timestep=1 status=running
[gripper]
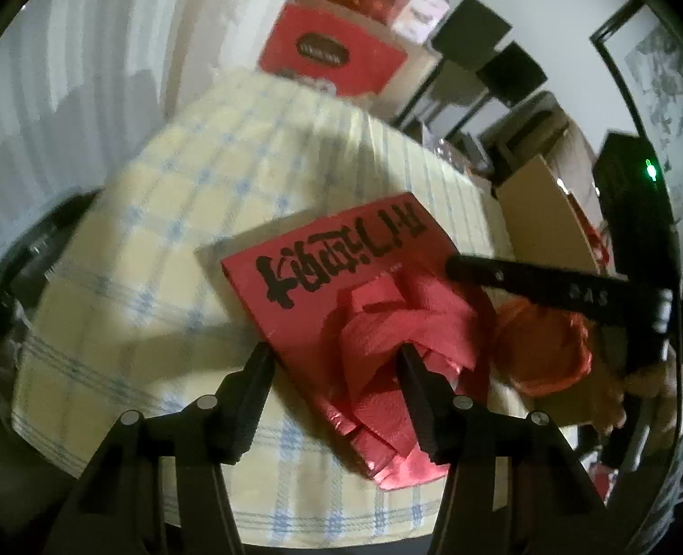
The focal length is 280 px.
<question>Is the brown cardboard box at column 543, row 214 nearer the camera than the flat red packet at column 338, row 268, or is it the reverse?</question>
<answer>flat red packet</answer>
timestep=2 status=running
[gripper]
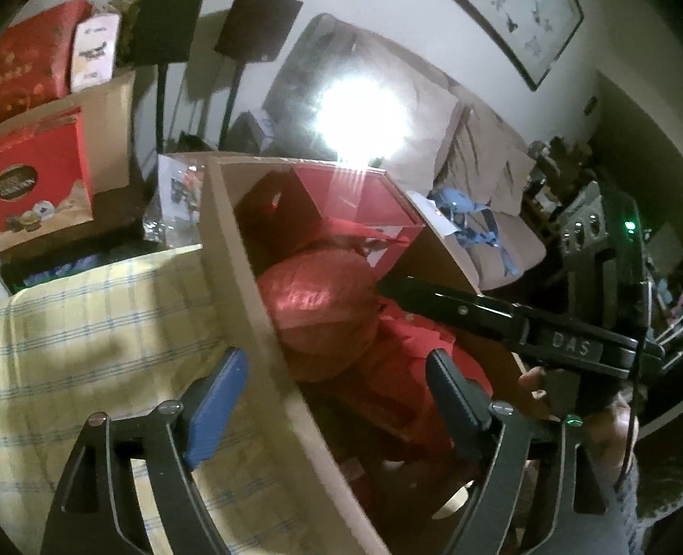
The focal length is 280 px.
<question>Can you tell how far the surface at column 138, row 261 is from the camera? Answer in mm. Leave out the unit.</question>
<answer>241</answer>
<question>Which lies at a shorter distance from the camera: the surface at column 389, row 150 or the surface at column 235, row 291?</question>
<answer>surface at column 235, row 291</answer>
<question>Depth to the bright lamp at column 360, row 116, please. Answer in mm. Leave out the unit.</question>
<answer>699</answer>
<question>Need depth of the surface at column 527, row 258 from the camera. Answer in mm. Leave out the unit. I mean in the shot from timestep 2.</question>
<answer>1297</answer>
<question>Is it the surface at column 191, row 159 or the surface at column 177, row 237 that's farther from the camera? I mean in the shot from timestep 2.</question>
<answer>surface at column 191, row 159</answer>
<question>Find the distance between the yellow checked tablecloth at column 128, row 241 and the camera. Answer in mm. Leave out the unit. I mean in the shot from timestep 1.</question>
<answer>120</answer>
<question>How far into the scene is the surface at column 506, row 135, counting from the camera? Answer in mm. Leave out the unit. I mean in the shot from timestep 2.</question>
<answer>1157</answer>
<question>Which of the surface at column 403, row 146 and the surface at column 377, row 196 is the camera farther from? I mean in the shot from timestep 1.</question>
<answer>surface at column 403, row 146</answer>
